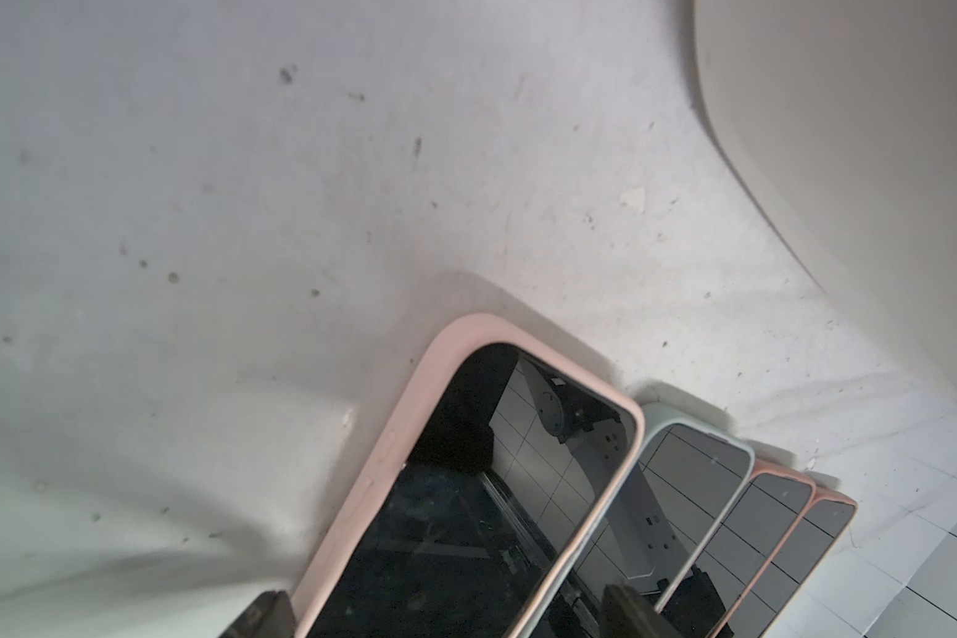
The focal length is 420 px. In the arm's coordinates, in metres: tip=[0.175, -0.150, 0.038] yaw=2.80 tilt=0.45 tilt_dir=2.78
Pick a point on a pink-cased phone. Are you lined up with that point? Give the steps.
Pink-cased phone: at (464, 542)
Where the gripper would land: (404, 548)
Offset right in the image ≈ 0.018 m
Offset up in the image ≈ -0.005 m
Image right, in the arm's axes = (cos(yaw), sin(yaw)) = (cos(2.80), sin(2.80)) = (-0.942, 0.335)
Image up, in the arm's axes = (-sin(yaw), cos(yaw)) = (-0.335, -0.942)
Move = offset right * image right + offset up * image up = 0.018 * (-0.942, 0.335) + (-0.005) * (-0.335, -0.942) = (-0.015, 0.011) m
Goal = tip + move = (0.175, -0.150) + (-0.015, 0.011) = (0.160, -0.139) m
Length of the move = sqrt((-0.015)^2 + 0.011^2) = 0.019 m
Lined up (within 0.02 m)? 0.019 < 0.02, so yes
